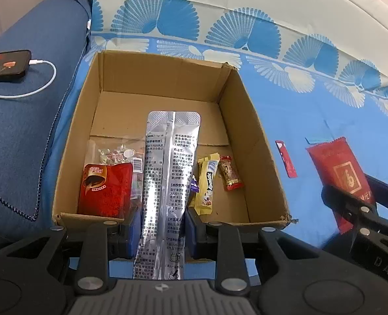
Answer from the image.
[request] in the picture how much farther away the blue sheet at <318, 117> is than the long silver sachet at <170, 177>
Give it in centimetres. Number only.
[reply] 50.2
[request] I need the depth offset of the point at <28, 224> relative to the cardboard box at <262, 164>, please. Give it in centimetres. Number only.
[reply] -9.8
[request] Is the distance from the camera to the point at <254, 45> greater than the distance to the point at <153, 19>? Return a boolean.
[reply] true
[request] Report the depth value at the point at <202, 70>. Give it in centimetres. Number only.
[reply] 47.2
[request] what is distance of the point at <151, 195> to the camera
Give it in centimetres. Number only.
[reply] 15.3
